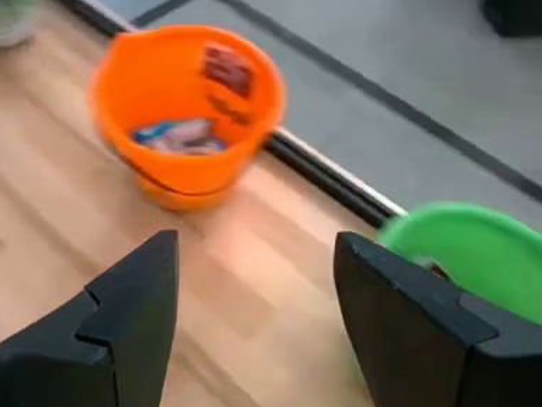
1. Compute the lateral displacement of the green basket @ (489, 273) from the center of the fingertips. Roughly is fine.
Right: 20 cm.
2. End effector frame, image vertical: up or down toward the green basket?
Down.
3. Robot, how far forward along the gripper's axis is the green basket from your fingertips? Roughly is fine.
21 cm.
